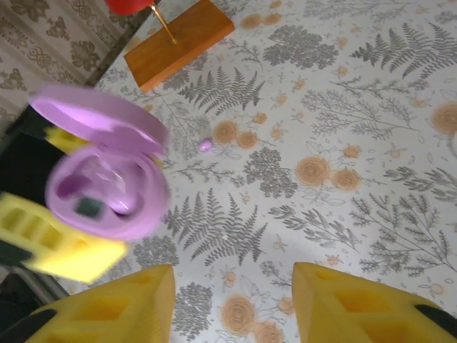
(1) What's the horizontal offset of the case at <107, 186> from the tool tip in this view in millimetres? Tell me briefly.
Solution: Best guess: 56 millimetres left.
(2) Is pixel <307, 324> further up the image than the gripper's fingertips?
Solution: No.
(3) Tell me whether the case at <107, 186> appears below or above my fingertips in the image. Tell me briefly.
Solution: In the image, the case at <107, 186> is above the fingertips.
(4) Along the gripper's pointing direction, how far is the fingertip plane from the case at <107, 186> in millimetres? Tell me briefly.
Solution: The case at <107, 186>: 41 millimetres.
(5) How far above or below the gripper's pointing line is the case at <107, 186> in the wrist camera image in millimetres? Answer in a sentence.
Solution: Moving 13 millimetres up aligns it.
